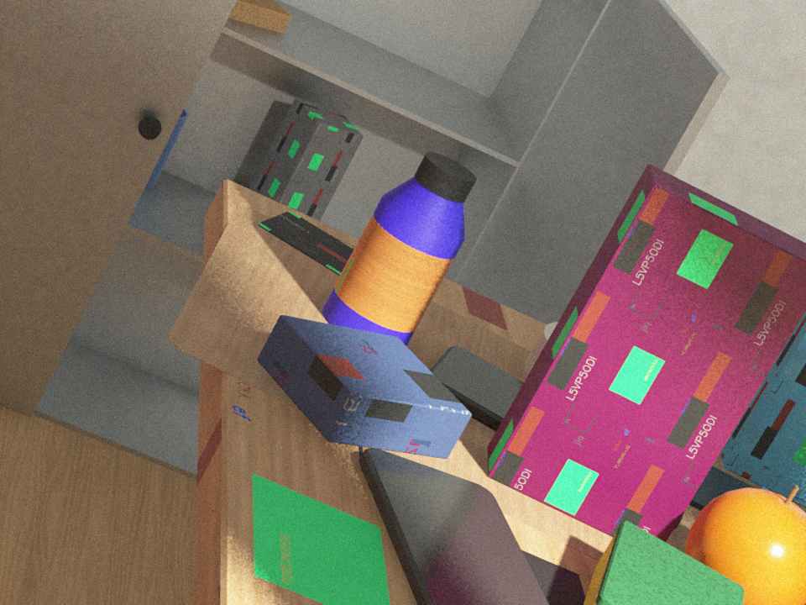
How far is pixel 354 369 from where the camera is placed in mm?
1100

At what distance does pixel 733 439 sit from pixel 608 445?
0.727 ft

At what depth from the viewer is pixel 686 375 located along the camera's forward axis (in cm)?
111.7

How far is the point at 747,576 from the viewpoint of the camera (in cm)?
109.5

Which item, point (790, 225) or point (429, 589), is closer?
point (429, 589)

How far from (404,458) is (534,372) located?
9.7 cm

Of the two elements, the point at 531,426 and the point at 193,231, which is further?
the point at 193,231

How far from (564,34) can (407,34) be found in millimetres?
246

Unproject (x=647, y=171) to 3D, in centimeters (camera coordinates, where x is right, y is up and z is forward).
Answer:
(11.8, 6.3, 111.3)

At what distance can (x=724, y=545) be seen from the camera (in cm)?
110.0

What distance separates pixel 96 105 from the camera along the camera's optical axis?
8.972 ft

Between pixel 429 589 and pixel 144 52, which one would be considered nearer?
pixel 429 589

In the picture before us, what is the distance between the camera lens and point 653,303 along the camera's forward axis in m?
1.105

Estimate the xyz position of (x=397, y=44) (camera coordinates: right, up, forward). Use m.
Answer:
(-0.007, 0.336, 3.028)

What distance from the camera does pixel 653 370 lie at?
3.662 ft

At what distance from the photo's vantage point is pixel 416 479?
106.9 centimetres

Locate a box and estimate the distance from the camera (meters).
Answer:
(363, 388), 1.082 meters

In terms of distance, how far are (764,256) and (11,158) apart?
1.777 m
